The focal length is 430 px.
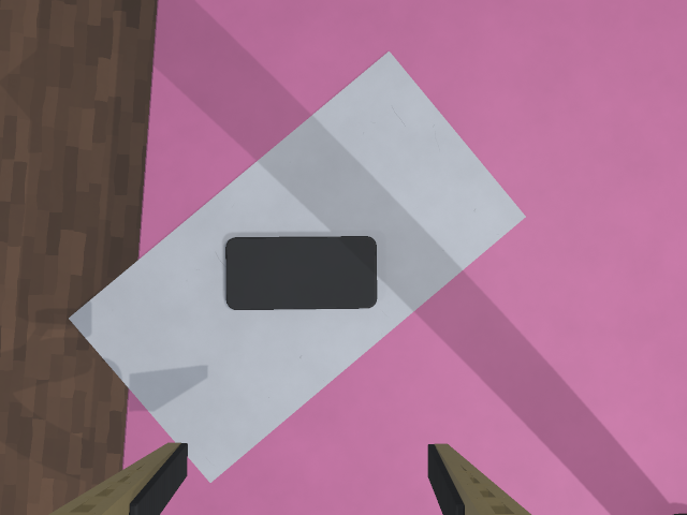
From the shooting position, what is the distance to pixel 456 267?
0.43 m

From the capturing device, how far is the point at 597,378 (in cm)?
43.5

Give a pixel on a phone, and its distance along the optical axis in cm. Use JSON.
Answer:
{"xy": [301, 273], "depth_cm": 41.8}

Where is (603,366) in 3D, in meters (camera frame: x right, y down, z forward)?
(0.261, 0.109, 0.435)

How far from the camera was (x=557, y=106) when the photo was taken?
0.43 meters

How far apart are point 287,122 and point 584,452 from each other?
44.2cm

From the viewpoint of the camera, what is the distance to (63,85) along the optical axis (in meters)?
1.12

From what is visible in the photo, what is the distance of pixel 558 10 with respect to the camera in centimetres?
43.1

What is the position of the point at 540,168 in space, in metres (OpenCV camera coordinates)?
(0.196, -0.088, 0.432)

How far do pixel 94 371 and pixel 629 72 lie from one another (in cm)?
125.9

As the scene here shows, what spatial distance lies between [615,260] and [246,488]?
0.43 m

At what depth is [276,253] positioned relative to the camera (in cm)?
41.7

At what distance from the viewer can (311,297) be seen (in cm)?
41.8

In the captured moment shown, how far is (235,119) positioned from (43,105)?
100.0 centimetres

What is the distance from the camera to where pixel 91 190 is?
1.13 meters
